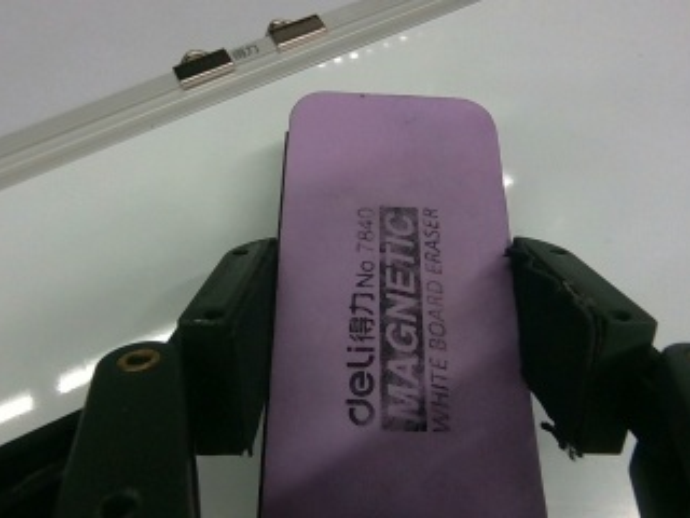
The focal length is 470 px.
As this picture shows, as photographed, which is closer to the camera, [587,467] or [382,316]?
[382,316]

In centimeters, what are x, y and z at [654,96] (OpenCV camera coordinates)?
(10.2, -5.4, 15.2)

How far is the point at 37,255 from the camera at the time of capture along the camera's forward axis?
127 millimetres

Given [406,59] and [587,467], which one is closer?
[587,467]

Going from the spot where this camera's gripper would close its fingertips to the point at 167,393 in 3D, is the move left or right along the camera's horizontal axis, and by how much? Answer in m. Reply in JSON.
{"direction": "left", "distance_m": 0.034}

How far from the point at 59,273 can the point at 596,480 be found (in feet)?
0.474

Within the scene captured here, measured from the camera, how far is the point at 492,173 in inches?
3.76

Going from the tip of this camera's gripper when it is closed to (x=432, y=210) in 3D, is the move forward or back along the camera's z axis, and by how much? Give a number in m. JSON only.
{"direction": "back", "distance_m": 0.021}

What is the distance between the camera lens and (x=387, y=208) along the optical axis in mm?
91

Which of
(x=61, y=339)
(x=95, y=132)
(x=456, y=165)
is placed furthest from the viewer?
(x=95, y=132)

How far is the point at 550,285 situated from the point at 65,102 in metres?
0.164

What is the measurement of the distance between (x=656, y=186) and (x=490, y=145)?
0.075 metres

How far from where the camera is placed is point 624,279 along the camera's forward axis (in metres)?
0.127

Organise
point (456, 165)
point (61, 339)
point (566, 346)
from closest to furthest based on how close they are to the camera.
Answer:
point (566, 346), point (456, 165), point (61, 339)

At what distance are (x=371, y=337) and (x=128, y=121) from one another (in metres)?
0.109

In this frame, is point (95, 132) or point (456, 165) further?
point (95, 132)

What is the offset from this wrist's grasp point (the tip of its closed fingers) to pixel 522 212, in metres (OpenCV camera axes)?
(0.040, -0.020, 0.022)

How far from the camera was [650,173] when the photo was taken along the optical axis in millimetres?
141

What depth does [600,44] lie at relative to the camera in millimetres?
160

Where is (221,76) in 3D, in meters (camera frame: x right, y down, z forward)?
(-0.040, -0.058, 0.149)

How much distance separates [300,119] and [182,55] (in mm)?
95

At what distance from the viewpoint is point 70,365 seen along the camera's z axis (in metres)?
0.116

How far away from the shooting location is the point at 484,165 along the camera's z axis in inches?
3.78

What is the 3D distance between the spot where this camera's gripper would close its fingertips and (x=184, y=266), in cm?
5.7

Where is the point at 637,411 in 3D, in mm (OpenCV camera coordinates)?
(42, 22, 66)

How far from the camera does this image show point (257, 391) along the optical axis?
0.076m

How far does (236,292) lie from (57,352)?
73 millimetres
